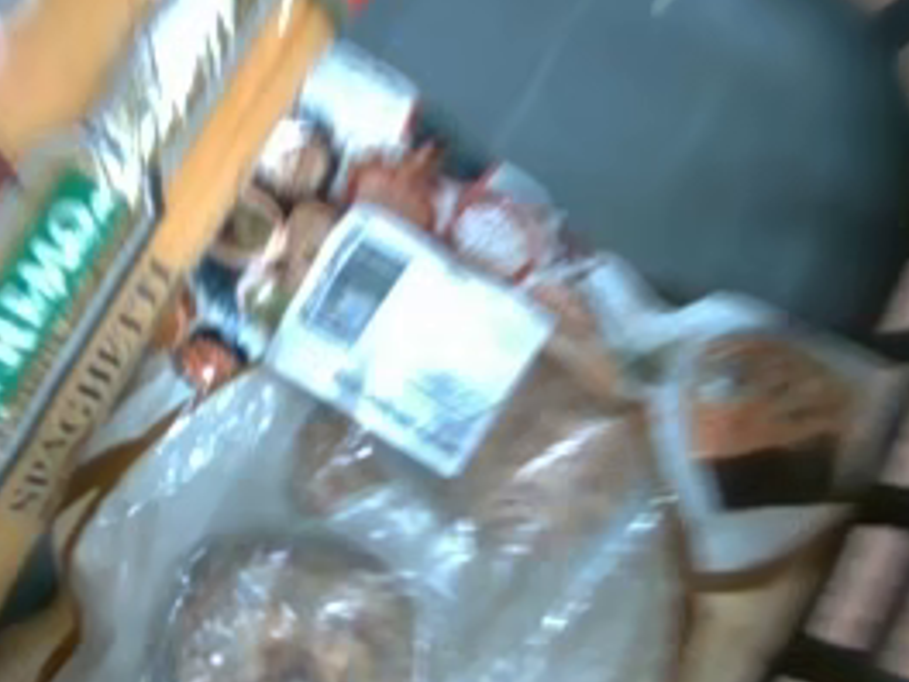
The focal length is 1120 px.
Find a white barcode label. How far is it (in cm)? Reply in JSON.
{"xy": [408, 342], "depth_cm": 23.6}
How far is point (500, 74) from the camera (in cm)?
26.2
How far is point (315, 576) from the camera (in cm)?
23.2
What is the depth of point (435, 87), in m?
0.257
